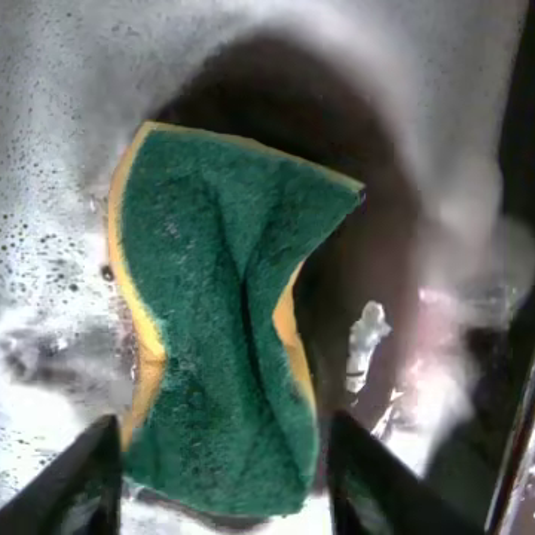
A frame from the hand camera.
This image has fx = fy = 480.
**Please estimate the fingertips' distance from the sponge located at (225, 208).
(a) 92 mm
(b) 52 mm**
(b)

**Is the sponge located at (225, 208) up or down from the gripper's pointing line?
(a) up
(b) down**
(a)

